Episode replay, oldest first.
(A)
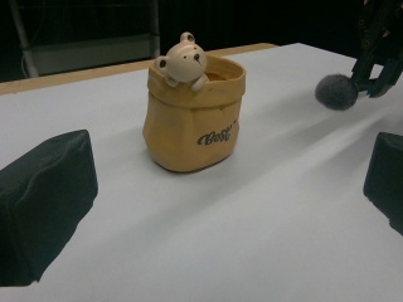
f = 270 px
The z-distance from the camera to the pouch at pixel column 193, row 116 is 20.1 cm.
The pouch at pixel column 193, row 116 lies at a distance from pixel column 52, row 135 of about 15.6 cm.
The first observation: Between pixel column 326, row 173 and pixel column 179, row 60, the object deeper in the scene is pixel column 326, row 173.
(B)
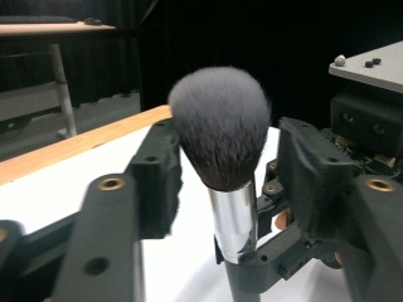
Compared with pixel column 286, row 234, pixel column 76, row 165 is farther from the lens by 27.5 cm.
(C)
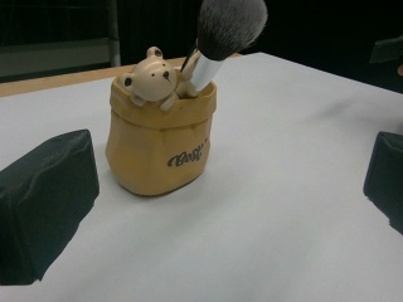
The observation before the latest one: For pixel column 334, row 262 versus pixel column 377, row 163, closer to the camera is pixel column 377, row 163.
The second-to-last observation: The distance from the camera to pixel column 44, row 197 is 33.9 cm.
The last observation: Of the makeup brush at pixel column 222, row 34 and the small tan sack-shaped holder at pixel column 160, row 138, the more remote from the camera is the small tan sack-shaped holder.
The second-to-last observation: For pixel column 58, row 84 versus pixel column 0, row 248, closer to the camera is pixel column 0, row 248.
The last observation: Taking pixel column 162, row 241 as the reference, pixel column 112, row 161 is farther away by 2.8 cm.
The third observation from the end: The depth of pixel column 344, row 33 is 107.2 cm.
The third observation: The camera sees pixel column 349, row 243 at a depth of 19.3 cm.
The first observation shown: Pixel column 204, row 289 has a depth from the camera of 14.9 cm.
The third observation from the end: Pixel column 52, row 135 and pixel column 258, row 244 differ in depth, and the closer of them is pixel column 258, row 244.
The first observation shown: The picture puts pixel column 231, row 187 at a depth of 22.0 cm.
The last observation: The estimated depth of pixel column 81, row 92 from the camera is 36.6 cm.
